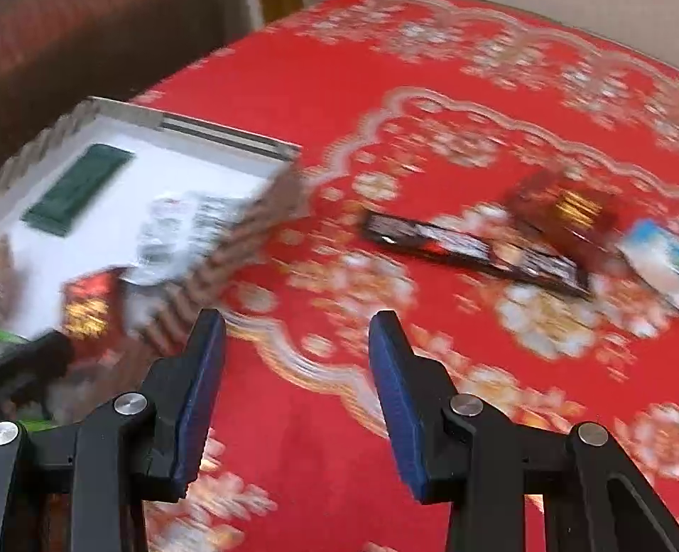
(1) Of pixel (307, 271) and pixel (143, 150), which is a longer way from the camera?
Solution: That's pixel (143, 150).
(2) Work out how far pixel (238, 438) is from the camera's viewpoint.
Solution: It's 19.0 cm away.
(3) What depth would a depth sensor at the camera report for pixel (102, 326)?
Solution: The camera is 19.5 cm from pixel (102, 326).
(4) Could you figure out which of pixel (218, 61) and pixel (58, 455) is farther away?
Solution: Pixel (218, 61) is the more distant one.
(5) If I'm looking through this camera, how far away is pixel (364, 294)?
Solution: That's 23.6 cm.
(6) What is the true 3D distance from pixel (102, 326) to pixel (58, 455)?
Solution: It's about 14.5 cm.
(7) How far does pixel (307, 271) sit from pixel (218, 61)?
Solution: Looks like 30.7 cm.
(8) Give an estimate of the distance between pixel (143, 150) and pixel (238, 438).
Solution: roughly 24.4 cm
